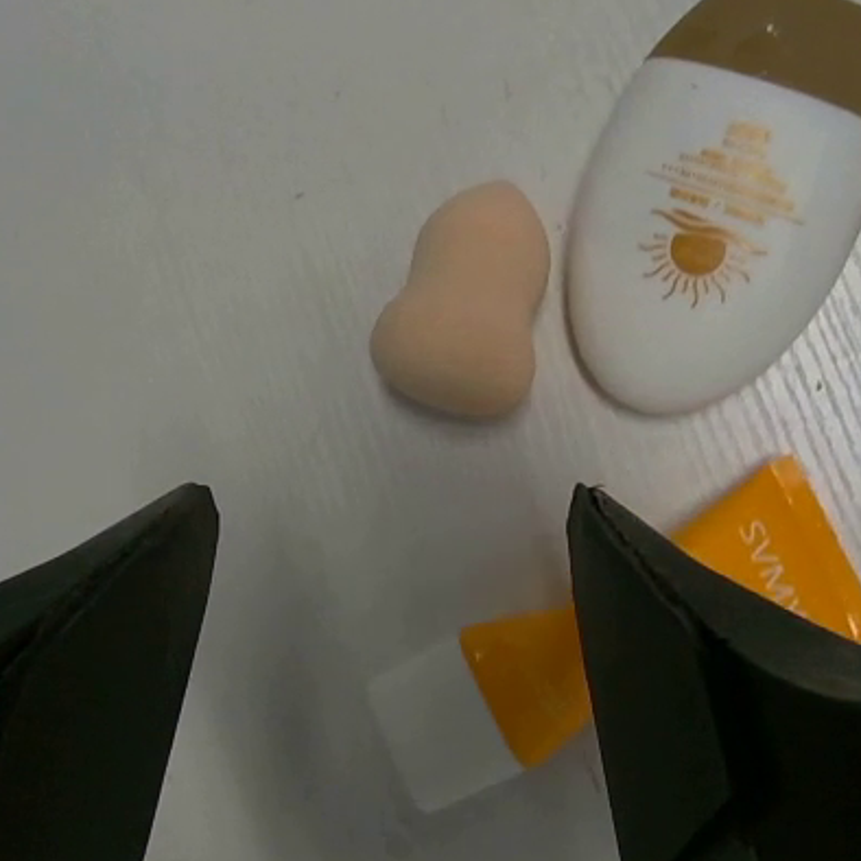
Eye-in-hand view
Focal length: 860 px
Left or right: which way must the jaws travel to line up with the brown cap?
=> Looks like right.
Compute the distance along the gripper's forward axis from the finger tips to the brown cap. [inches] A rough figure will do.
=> The brown cap is 4 in ahead.
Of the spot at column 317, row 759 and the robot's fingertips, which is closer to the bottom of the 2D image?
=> The spot at column 317, row 759 is nearer the bottom of the 2D image than the robot's fingertips.
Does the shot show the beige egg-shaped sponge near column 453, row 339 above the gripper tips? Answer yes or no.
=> Yes.
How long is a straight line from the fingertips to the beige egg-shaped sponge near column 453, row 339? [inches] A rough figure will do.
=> Around 2 in, I'd say.
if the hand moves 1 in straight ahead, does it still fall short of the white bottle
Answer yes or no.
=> Yes
